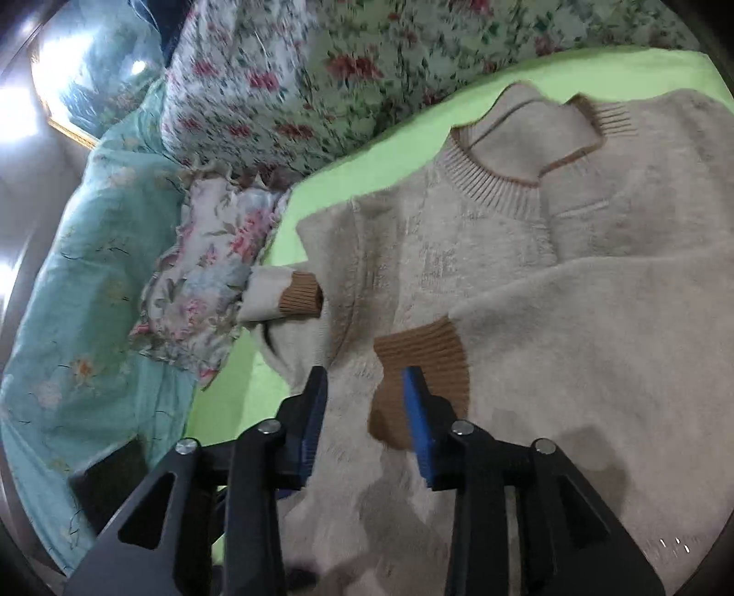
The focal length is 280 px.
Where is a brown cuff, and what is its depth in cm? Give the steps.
Location: (302, 296)
Edges: (300, 271), (300, 314)
Size in the image = 314 − 271 = 43 px
Physical size ≈ 5.0 cm
Distance = focal length × physical size ÷ size in the image = 280 × 5.0 ÷ 43 = 32.6 cm
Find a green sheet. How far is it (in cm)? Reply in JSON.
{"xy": [246, 394], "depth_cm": 40.0}
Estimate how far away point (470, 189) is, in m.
0.188
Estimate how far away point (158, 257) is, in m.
0.484
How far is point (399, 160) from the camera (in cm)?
27.5
